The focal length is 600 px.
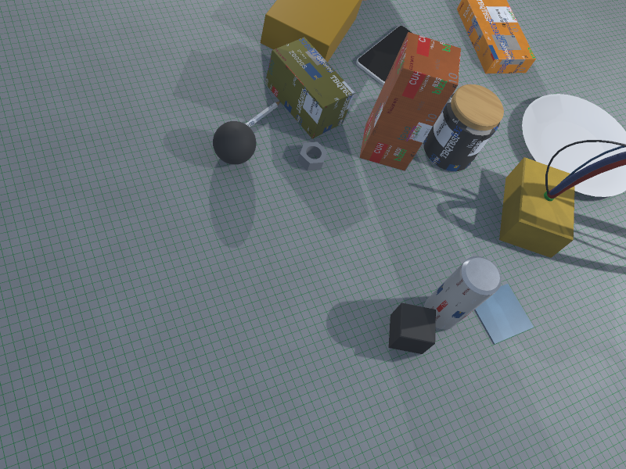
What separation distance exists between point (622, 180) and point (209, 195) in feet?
2.314

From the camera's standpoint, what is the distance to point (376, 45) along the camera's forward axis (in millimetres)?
1082

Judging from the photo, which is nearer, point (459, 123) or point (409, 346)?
point (409, 346)

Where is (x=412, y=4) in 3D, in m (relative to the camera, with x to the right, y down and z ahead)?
(0.194, -0.448, 1.172)

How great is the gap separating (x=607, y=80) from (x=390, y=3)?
1.493ft

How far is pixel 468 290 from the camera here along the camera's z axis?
740mm

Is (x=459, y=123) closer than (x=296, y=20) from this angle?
Yes

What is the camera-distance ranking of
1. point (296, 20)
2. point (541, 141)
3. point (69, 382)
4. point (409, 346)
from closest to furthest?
1. point (69, 382)
2. point (409, 346)
3. point (296, 20)
4. point (541, 141)

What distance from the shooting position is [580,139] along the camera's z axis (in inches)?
42.75

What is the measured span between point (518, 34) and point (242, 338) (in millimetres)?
788

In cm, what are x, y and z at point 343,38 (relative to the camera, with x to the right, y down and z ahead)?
(5.6, -35.3, 108.5)

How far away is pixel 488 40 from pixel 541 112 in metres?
0.166

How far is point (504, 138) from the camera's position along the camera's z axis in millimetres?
1051

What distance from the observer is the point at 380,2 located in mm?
1153

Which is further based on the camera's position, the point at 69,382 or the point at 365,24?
the point at 365,24

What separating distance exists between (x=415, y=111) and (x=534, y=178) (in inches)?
9.18

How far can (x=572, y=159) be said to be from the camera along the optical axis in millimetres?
1058

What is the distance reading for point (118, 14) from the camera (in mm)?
997

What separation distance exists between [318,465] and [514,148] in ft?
2.081

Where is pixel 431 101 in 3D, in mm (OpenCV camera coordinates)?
(163, -184, 828)

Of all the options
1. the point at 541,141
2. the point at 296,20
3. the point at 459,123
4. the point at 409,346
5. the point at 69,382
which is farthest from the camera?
the point at 541,141

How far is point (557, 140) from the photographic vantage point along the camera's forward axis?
42.22 inches

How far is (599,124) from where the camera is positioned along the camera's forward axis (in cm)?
110.3
